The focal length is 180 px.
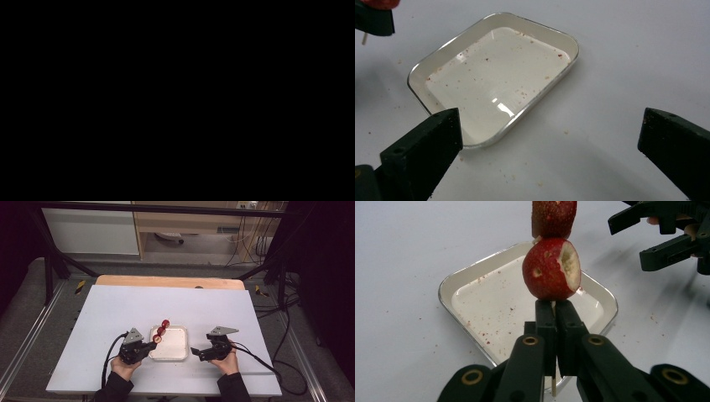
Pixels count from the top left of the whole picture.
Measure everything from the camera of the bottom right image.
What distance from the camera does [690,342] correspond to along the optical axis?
20.6 centimetres

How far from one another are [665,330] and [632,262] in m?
0.12

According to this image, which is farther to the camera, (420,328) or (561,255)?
(420,328)

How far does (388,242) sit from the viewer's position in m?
0.23

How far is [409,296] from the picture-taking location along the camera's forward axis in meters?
0.19

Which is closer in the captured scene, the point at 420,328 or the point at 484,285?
the point at 420,328

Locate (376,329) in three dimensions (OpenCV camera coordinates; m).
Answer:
(-0.140, 0.025, 0.162)

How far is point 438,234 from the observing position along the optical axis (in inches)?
10.13

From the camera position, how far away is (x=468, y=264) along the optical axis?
229 mm

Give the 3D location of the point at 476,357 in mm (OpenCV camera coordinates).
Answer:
(-49, 50, 160)

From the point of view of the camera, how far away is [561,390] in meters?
0.15

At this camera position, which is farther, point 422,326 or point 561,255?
point 422,326

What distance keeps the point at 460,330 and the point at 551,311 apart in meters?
0.12

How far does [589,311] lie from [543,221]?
0.475ft

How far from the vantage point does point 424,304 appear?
185 millimetres

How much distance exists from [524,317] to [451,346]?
7.4 cm

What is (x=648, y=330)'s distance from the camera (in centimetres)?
20.8
